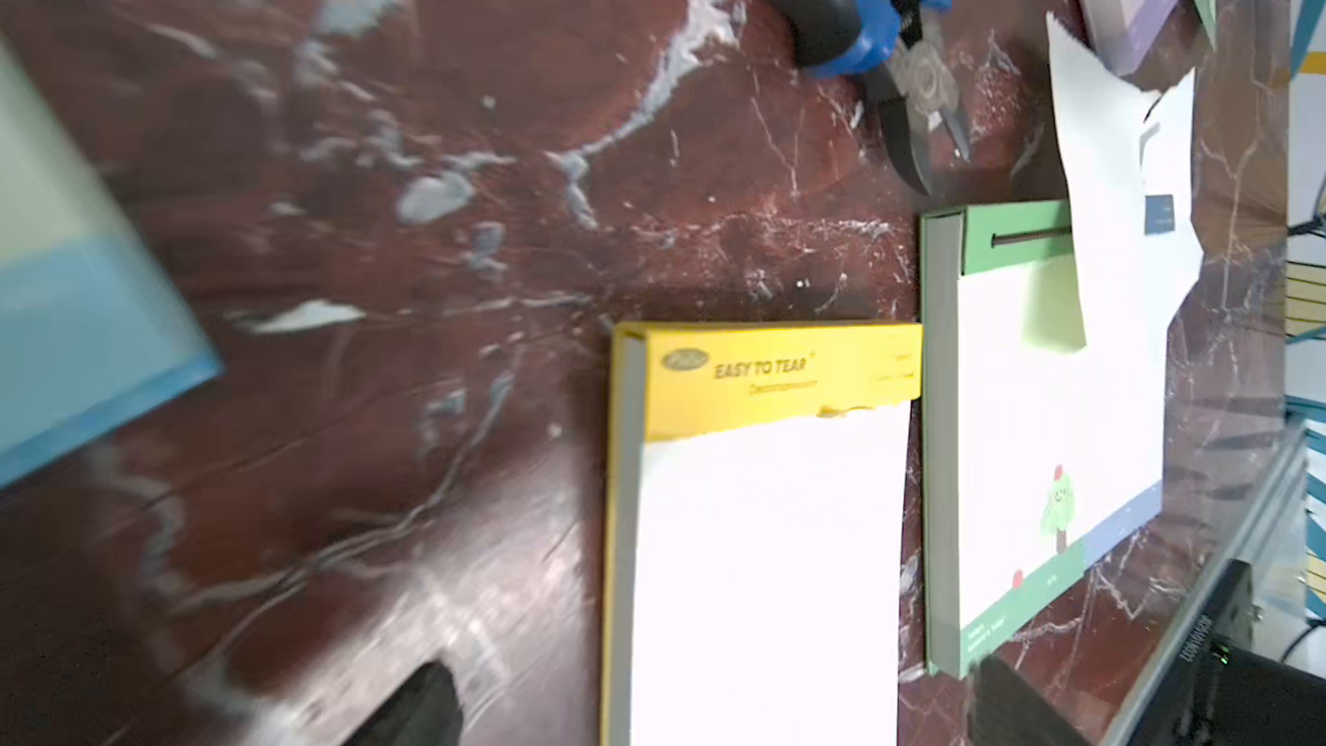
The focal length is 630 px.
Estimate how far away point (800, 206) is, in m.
0.17
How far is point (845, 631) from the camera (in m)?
0.17
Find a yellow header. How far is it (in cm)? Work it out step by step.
Location: (733, 375)
Edges: (769, 324), (769, 422)
Apparent span = 422 - 324 = 98 px
Physical span ≈ 2.1 cm
Depth = focal length · physical span / apparent span = 630 · 2.1 / 98 = 13.5 cm
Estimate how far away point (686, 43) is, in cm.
14.3
